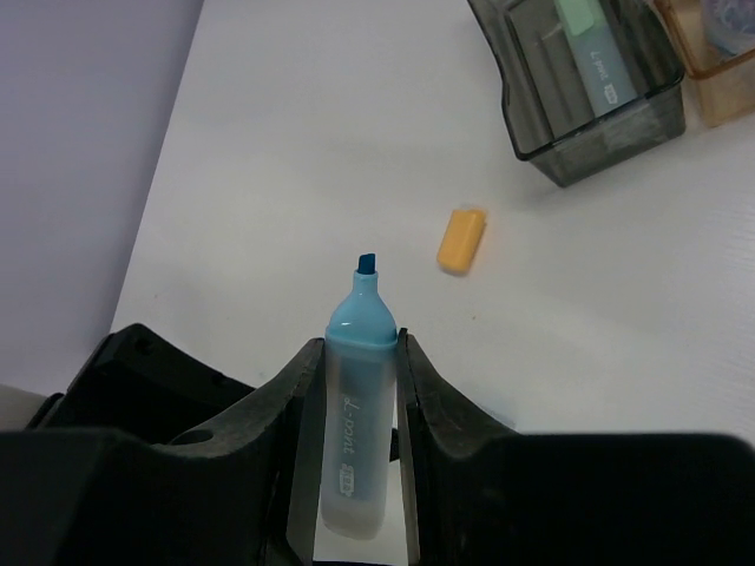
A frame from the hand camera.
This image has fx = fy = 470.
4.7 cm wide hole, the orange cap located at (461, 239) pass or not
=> yes
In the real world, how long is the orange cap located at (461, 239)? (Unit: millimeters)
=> 46 mm
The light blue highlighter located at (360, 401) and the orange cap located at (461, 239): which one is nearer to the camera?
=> the light blue highlighter
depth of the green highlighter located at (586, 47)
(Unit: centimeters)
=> 28 cm
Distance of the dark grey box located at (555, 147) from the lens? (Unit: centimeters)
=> 24 cm
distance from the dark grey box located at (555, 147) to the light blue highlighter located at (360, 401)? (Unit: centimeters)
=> 17 cm
